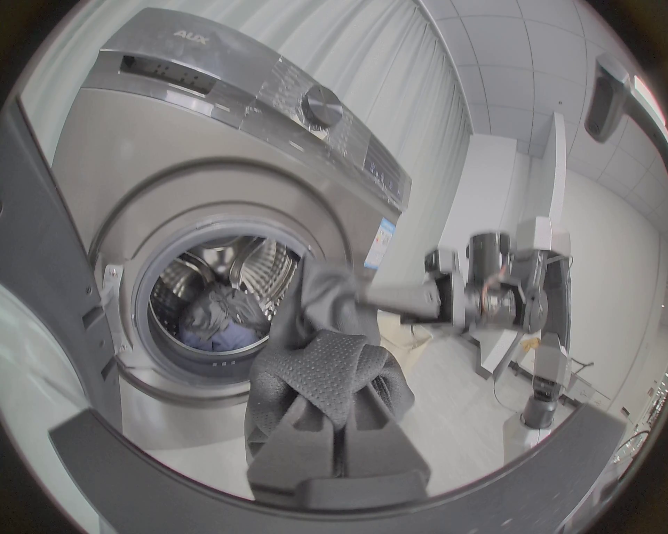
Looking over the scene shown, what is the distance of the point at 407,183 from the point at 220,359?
0.579 metres

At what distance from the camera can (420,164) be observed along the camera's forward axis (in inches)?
50.83

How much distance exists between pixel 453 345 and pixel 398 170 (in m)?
2.196

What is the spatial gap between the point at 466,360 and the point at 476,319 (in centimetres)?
201.7

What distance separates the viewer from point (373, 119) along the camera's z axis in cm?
84.3

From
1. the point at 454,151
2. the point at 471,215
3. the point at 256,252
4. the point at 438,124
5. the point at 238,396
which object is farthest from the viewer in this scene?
the point at 471,215

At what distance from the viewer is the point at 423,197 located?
1.508 metres

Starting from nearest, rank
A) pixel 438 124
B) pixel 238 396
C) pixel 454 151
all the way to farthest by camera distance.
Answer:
1. pixel 238 396
2. pixel 438 124
3. pixel 454 151

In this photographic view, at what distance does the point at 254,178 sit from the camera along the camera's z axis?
0.200m

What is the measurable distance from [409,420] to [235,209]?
1035 mm

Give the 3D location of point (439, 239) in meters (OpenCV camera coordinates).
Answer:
(1.437, -0.359, 2.222)

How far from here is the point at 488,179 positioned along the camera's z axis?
1790 mm

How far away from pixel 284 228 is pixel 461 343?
261.8 centimetres

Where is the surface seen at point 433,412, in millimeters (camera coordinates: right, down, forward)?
(534, 790, 722)

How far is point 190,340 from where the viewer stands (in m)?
0.326

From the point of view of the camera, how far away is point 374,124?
0.861 m

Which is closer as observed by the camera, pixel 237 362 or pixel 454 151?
pixel 237 362

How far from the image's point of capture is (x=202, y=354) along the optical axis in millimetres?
303

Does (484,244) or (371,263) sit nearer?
(484,244)

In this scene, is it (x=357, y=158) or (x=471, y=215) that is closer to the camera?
(x=357, y=158)

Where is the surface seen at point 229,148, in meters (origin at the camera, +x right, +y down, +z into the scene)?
(-0.115, -0.129, 0.160)

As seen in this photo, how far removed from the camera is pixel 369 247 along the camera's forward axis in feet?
1.258

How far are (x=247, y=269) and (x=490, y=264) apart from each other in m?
0.575
